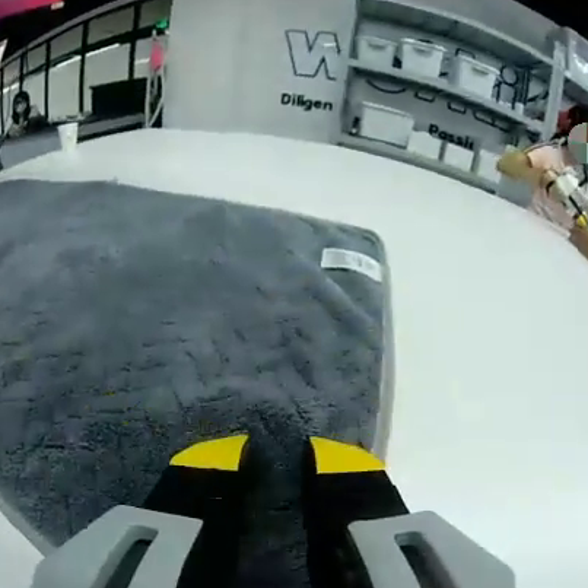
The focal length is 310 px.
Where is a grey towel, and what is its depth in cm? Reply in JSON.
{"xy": [99, 327], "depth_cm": 16.4}
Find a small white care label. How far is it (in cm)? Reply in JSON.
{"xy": [336, 258], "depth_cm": 25.3}
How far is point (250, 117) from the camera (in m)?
2.470
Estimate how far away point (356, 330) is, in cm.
18.3
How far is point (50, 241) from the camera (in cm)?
24.6
